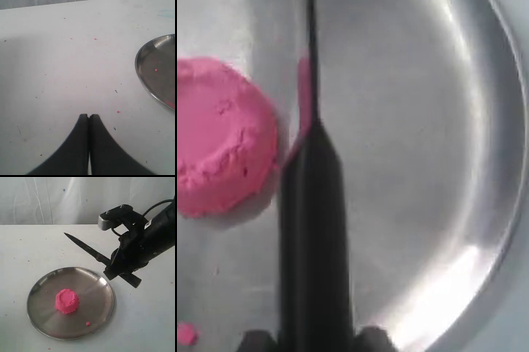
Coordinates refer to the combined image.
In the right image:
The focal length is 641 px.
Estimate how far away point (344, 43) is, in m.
0.312
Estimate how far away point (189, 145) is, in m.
0.282
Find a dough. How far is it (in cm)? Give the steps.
Position in the image: (200, 134)
Edge pixels: (193, 58), (209, 215)
Apparent size = sqrt((209 - 193)^2 + (215 - 58)^2) = 158 px
Actual size: about 7.1 cm
Distance = focal length * actual size / apparent size = 641 * 7.1 / 158 = 28.8 cm
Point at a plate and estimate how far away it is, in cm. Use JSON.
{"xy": [434, 157], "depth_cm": 29.5}
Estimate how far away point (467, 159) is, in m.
0.293
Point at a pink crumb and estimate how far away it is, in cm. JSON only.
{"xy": [183, 337], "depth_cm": 29.0}
